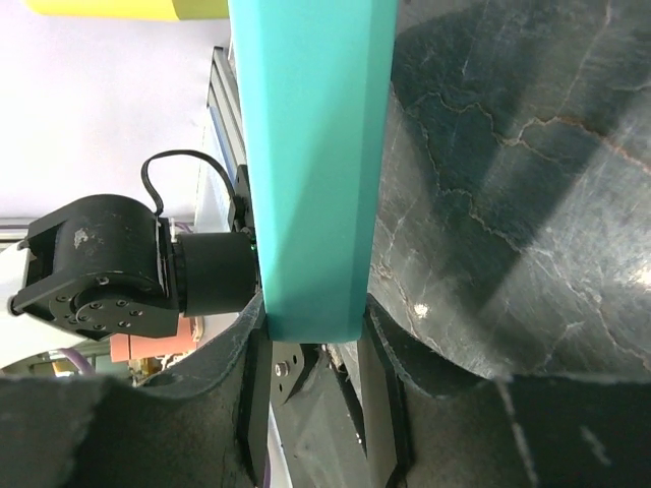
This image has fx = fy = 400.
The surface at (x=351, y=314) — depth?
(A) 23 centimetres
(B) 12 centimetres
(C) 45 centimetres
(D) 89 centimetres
(B)
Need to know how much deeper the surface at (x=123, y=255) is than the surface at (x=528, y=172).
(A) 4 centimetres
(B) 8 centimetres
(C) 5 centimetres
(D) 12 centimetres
(D)
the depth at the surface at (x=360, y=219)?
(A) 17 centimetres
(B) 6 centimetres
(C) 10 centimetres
(C)
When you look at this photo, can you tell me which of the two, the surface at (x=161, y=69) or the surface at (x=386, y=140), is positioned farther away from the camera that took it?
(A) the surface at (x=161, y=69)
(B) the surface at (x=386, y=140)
(A)
